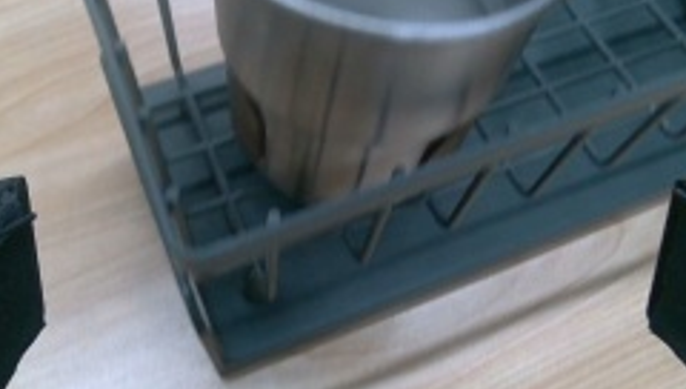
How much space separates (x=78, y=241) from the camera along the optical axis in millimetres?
217

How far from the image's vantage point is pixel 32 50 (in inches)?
9.89

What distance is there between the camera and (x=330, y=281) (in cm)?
20.5

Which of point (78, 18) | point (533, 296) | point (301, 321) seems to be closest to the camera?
point (301, 321)

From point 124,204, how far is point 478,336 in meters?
0.136

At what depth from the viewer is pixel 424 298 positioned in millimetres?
218

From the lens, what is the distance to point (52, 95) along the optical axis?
243 millimetres

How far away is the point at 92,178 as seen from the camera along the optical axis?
0.749ft

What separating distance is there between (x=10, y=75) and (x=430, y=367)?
0.660 feet

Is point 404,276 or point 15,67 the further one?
point 15,67

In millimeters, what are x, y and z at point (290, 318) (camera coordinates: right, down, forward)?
(-17, 40, 199)

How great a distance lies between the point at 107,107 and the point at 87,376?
0.348 ft

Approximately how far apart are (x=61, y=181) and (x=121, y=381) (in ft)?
0.263

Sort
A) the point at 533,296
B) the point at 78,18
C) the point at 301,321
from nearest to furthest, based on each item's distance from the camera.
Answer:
the point at 301,321
the point at 533,296
the point at 78,18

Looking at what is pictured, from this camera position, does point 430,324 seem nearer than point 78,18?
Yes

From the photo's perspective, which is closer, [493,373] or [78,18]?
[493,373]

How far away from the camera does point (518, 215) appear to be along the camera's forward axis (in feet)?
0.736

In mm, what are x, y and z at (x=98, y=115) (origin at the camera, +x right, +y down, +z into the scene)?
(-98, -32, 241)

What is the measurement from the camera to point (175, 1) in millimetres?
269

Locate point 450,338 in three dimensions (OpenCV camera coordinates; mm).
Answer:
(36, 49, 217)

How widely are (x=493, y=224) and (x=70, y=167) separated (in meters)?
0.158

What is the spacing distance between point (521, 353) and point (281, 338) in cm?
8.3

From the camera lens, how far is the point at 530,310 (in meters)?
0.225
